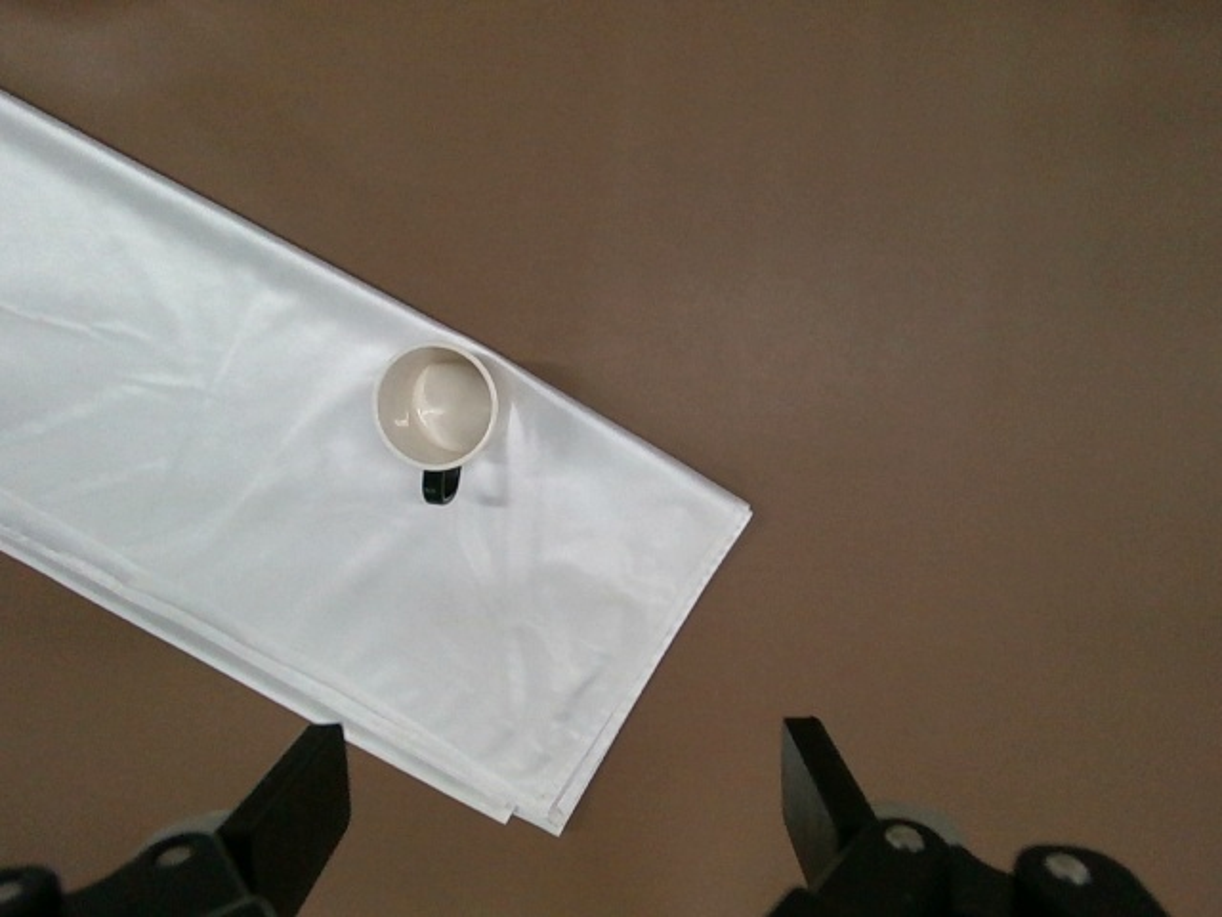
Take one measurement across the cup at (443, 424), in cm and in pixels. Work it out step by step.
Physical span ≈ 9.9 cm
Edge pixels: (378, 384), (482, 448)
Span in pixels = √((482 − 378)² + (448 − 384)²) = 122 px
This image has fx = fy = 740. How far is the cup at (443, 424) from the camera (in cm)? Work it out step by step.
Distance from the camera = focal length × physical span / span in pixels = 740 × 9.9 / 122 = 60.0 cm
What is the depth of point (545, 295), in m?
0.619
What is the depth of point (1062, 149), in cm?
59.7
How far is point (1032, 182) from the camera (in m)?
0.600
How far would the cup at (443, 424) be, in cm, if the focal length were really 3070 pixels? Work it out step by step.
Distance from the camera = focal length × physical span / span in pixels = 3070 × 9.9 / 122 = 249.1 cm
